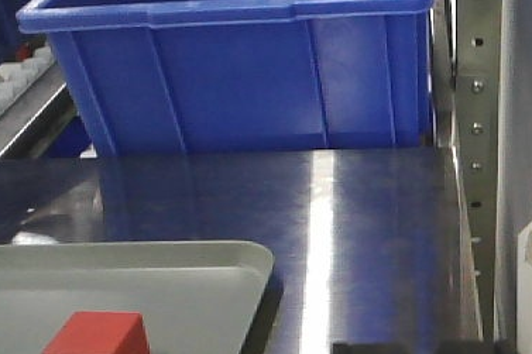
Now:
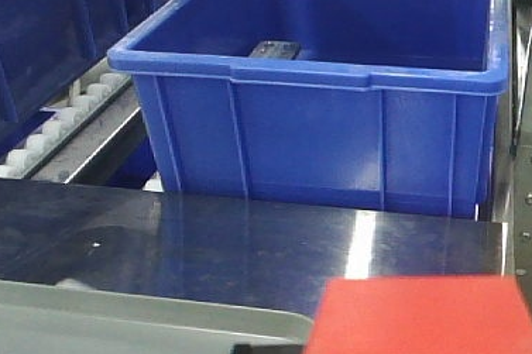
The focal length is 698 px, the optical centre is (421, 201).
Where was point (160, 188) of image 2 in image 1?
[94, 154]
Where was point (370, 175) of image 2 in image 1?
[308, 114]
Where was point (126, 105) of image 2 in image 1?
[51, 83]
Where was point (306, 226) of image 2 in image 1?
[249, 170]
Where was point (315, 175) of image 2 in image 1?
[253, 121]
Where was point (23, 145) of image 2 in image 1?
out of view
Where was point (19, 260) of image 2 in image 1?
out of view
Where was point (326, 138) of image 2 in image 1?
[259, 80]
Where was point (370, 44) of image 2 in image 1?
hidden
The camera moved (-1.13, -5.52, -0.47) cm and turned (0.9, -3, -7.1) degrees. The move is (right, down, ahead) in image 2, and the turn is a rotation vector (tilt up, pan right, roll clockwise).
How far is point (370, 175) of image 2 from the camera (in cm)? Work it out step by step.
Same point in image 1: (308, 114)
Lens distortion: small
Corrected for the turn = (308, 114) rotated by (-0.9, 3, 7.1) degrees = (356, 115)
Disparity in y = 115 − 175 = -60 px
Pixels from centre = 115 − 201 = -86 px
Depth = (focal length × move down − pixels from centre × move ahead) ÷ disparity = (698 × (-5.52) − (-86) × (-0.47)) ÷ (-60) = (-3852.96 − 40.42) ÷ (-60) = -3893.38 ÷ (-60) = 64.9 cm
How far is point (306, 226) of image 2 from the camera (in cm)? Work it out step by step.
Same point in image 1: (249, 170)
Lens distortion: small
Corrected for the turn = (249, 170) rotated by (-0.9, 3, 7.1) degrees = (292, 163)
Disparity in y = 163 − 226 = -63 px
Pixels from centre = 163 − 201 = -38 px
Depth = (focal length × move down − pixels from centre × move ahead) ÷ disparity = (698 × (-5.52) − (-38) × (-0.47)) ÷ (-63) = (-3852.96 − 17.86) ÷ (-63) = -3870.82 ÷ (-63) = 61.4 cm
